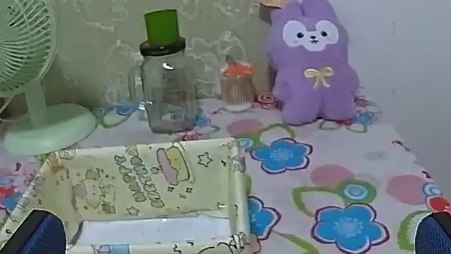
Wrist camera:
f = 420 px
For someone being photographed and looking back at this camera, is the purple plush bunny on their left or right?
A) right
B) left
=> B
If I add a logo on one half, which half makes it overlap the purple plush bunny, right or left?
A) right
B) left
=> A
